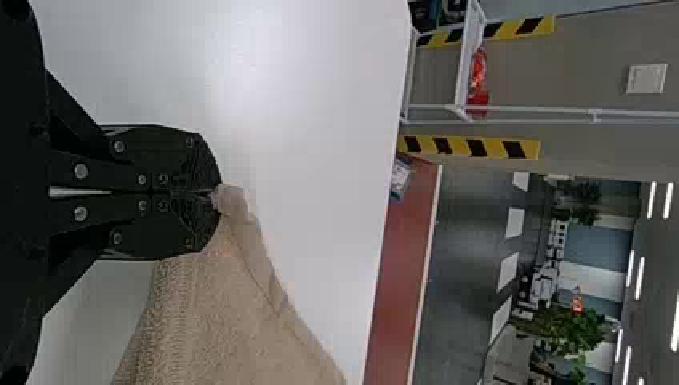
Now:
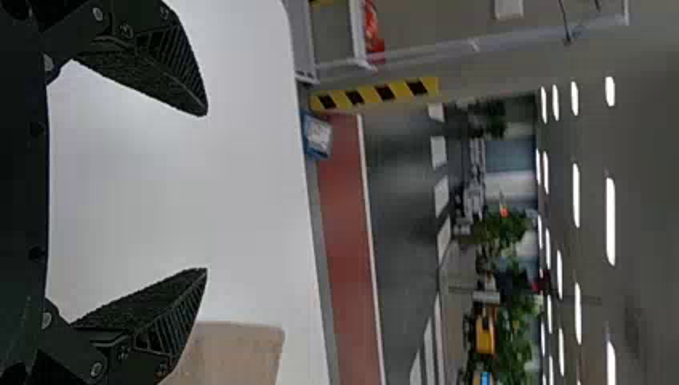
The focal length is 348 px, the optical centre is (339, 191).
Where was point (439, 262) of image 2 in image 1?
[490, 342]
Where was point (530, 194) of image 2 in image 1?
[614, 300]
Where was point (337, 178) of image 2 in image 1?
[402, 224]
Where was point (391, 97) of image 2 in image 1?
[482, 153]
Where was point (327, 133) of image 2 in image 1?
[405, 177]
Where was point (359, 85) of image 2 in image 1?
[450, 134]
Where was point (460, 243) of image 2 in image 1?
[518, 329]
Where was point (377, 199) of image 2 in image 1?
[438, 257]
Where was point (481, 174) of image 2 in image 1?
[557, 260]
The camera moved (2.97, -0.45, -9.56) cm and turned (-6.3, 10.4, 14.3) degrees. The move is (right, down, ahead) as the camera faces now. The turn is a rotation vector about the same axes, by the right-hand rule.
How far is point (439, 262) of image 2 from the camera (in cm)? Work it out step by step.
In image 1: (490, 342)
Lens distortion: small
With the camera's turn undone = (490, 342) rotated by (6.3, -10.4, -14.3) degrees = (441, 261)
Parallax in x = 441 − 439 = 2 px, too small to triangulate
Estimated depth ≈ 663.4 cm
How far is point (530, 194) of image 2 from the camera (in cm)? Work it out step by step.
In image 1: (614, 300)
Lens distortion: small
With the camera's turn undone = (614, 300) rotated by (6.3, -10.4, -14.3) degrees = (531, 195)
Parallax in x = 531 − 530 = 1 px, too small to triangulate
Estimated depth ≈ 1110.7 cm
